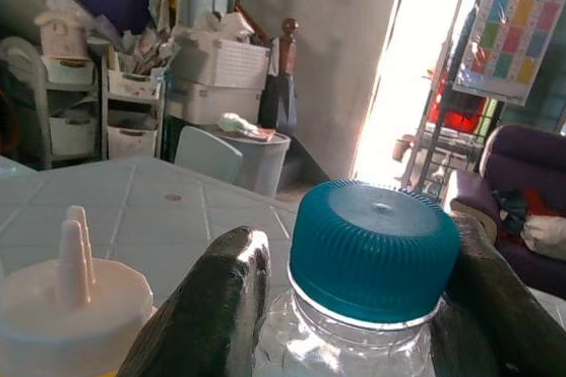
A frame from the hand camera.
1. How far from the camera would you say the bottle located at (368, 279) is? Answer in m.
About 0.069 metres from the camera.
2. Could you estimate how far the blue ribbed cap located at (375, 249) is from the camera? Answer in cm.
6.8 centimetres.
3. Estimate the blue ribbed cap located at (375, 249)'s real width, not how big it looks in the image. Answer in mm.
Roughly 30 millimetres.
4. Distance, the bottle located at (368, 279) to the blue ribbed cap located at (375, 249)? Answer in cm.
I'd say 0.5 centimetres.
